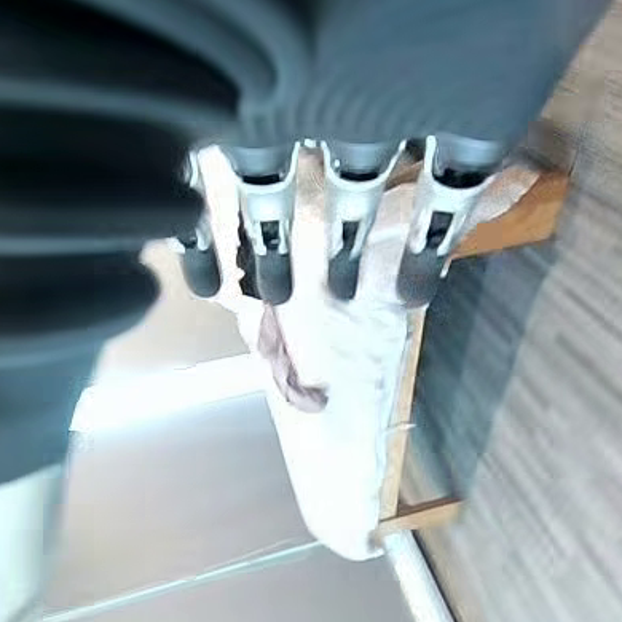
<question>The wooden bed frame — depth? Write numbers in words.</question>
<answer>thirty-six inches</answer>
